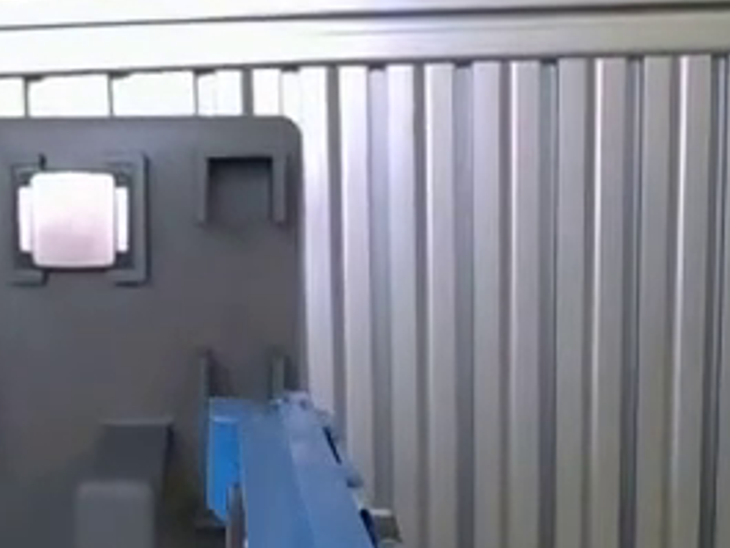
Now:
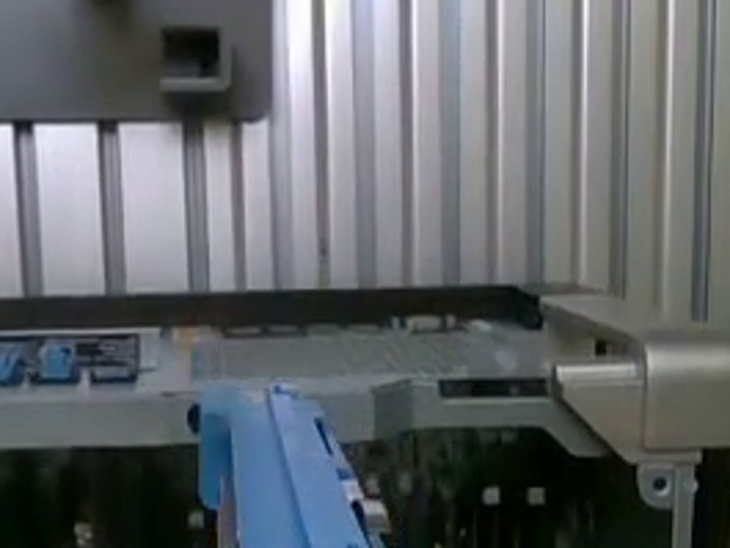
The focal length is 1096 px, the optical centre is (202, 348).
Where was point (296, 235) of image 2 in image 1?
out of view
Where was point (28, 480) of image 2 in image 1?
out of view
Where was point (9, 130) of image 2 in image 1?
out of view
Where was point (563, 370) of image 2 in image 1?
out of view
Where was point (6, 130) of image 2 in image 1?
out of view
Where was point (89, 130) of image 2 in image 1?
out of view
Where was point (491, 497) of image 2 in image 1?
out of view
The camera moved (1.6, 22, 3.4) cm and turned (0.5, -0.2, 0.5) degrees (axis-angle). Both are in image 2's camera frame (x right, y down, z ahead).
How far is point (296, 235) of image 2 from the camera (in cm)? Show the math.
Match in image 1: out of view, so can't triangulate
Estimated depth: about 51.3 cm
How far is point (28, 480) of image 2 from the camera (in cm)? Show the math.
Match in image 1: out of view, so can't triangulate
Estimated depth: about 51.0 cm
